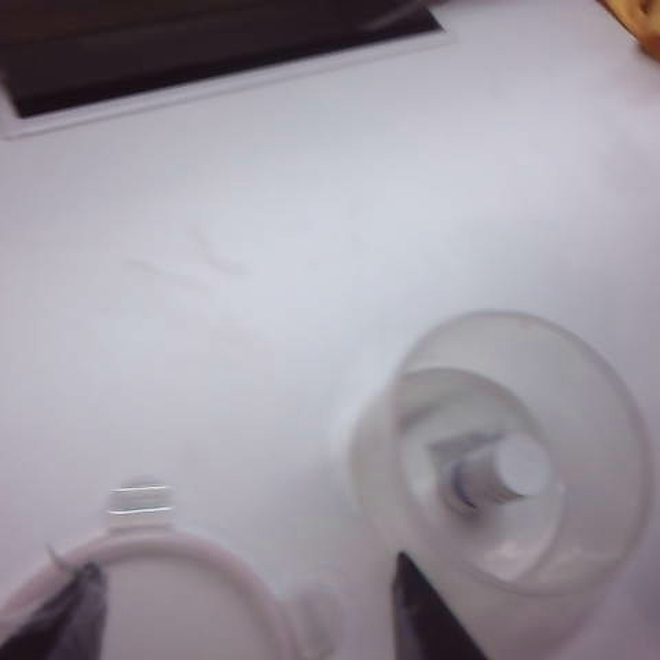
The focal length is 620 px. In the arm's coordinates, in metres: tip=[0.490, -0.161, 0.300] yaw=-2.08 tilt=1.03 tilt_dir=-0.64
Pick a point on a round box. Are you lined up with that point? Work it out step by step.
Round box: pixel (503, 473)
Where the gripper would land, going straight down: (166, 648)
Offset right in the picture ≈ 0.155 m
Offset up in the picture ≈ 0.083 m
Picture right, in the arm's axes = (cos(yaw), sin(yaw)) = (cos(-2.08), sin(-2.08)) = (-0.487, -0.873)
Picture up, in the arm's axes = (-sin(yaw), cos(yaw)) = (0.873, -0.487)
Move = offset right × picture right + offset up × picture up = 0.155 × (-0.487, -0.873) + 0.083 × (0.873, -0.487) = (-0.003, -0.176) m
Goal = tip + move = (0.490, -0.161) + (-0.003, -0.176) = (0.487, -0.337) m
Length of the move = √((-0.003)² + (-0.176)²) = 0.176 m
Lined up (within 0.02 m)? 0.176 ≥ 0.02, so no
